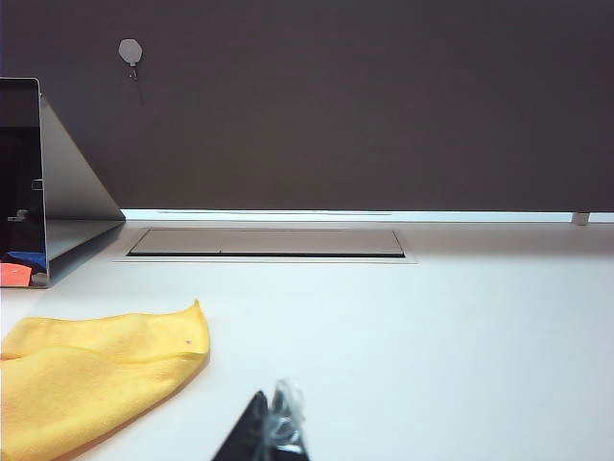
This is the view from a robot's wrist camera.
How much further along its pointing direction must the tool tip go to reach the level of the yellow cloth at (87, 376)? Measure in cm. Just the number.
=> 16.3
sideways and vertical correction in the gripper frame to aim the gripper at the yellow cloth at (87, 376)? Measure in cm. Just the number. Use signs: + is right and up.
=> -16.8, -19.1
